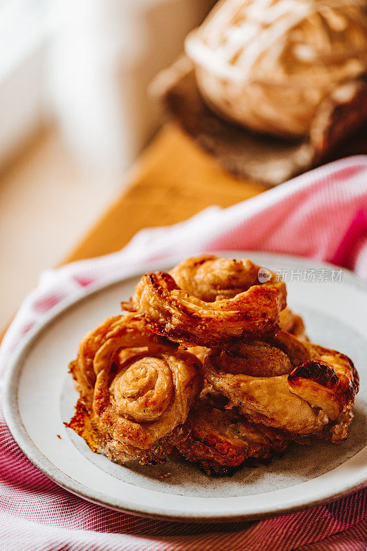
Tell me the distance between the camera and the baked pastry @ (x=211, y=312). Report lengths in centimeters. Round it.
51 centimeters.

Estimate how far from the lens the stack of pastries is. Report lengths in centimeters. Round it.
52 centimeters.

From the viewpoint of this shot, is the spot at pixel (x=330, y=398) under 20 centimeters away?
No.

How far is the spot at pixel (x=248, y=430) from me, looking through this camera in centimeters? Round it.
51 centimeters.

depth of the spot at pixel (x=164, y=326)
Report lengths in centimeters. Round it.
52 centimeters.

